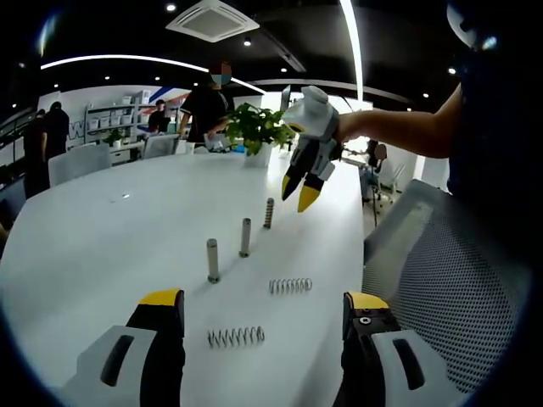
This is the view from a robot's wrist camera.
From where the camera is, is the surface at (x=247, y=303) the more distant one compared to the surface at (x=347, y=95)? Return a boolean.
false
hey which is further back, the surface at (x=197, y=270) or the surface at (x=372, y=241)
The surface at (x=372, y=241) is deeper.
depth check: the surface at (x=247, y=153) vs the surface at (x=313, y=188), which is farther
Looks like the surface at (x=247, y=153).
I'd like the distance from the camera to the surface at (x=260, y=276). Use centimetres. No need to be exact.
I'd estimate 23 cm.
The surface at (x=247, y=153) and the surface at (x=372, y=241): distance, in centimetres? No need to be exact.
Straight line: 71 cm.
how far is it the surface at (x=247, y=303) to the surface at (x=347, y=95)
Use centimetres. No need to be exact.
Close to 564 cm.
